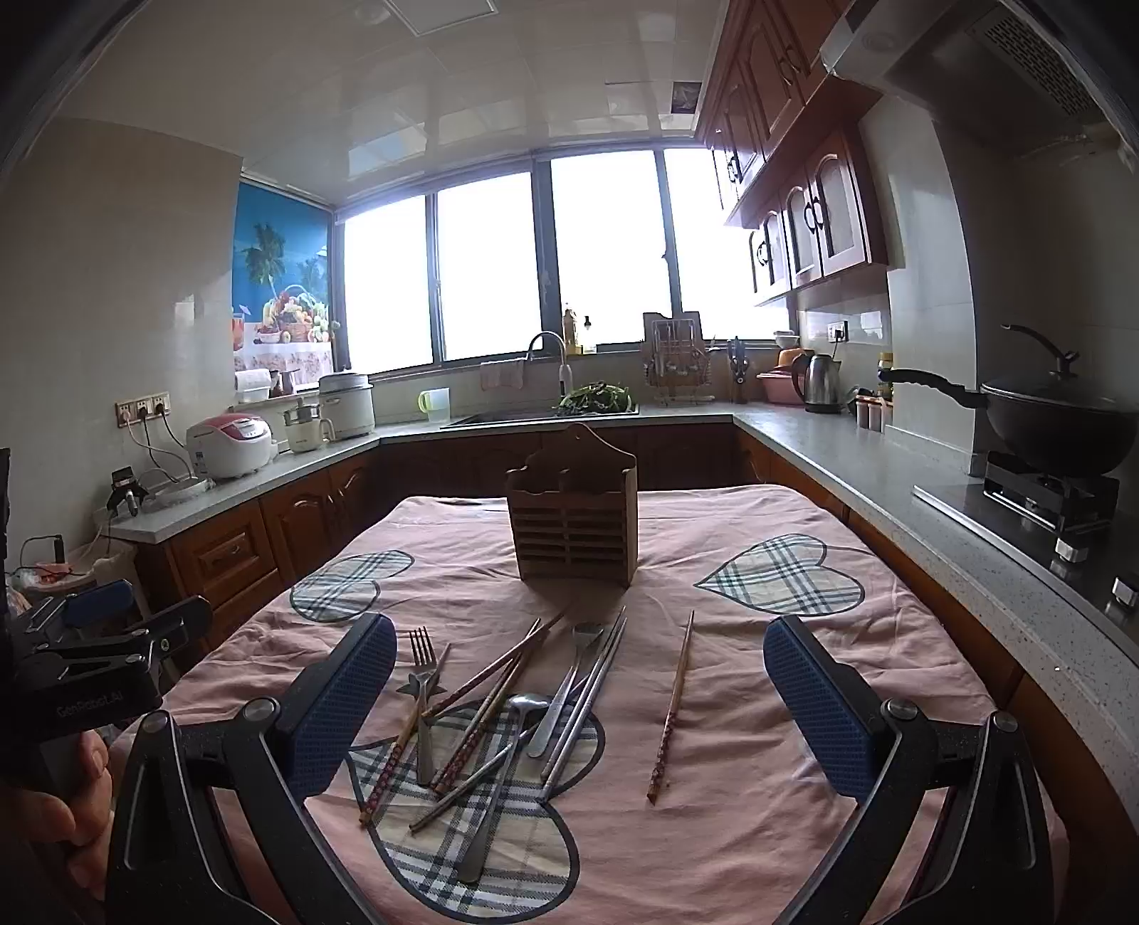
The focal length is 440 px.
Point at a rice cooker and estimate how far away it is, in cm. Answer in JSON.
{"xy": [227, 445], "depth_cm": 108.1}
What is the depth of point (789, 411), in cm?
153.3
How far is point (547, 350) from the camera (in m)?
2.114
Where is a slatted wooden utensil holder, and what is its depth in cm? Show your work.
Position in the image: (571, 499)
Edge pixels: (571, 425), (571, 577)
Apparent size = 577 - 425 = 152 px
Actual size ≈ 18.9 cm
Distance = focal length * actual size / apparent size = 440 * 18.9 / 152 = 54.7 cm
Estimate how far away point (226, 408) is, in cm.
138.7
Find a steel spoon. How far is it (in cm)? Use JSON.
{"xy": [524, 704], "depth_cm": 32.0}
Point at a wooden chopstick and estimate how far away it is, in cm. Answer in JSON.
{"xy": [682, 666], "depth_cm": 34.8}
